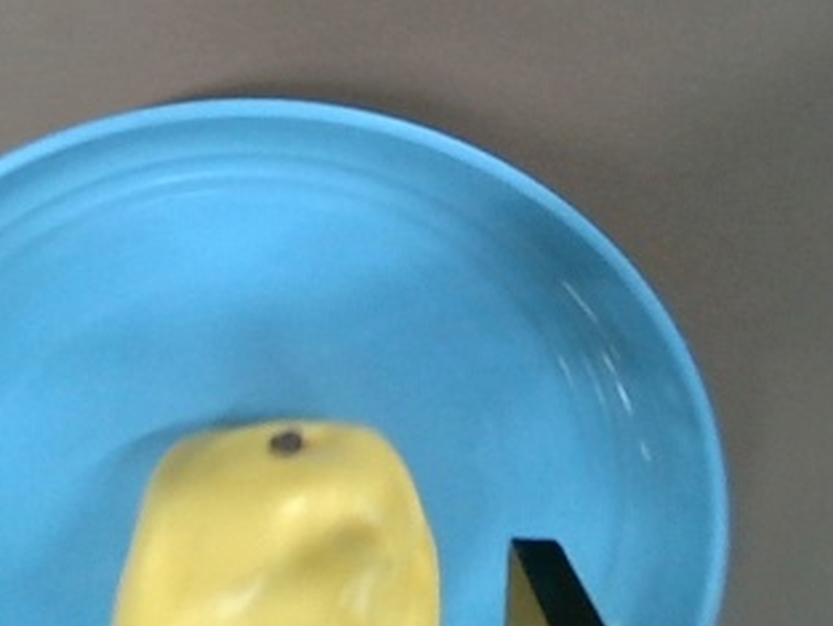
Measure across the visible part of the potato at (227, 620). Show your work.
True size ≈ 6.1 cm
Edge pixels: (113, 620), (440, 620)
Size in the image = 440 - 113 = 327 px
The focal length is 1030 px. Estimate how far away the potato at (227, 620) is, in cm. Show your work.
Depth = focal length · true size / size in the image = 1030 · 6.1 / 327 = 19.2 cm
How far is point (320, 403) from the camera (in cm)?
22.2
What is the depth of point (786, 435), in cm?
23.7
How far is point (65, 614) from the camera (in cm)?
22.7
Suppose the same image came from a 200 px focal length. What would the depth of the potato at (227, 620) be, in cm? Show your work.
Depth = focal length · true size / size in the image = 200 · 6.1 / 327 = 3.7 cm
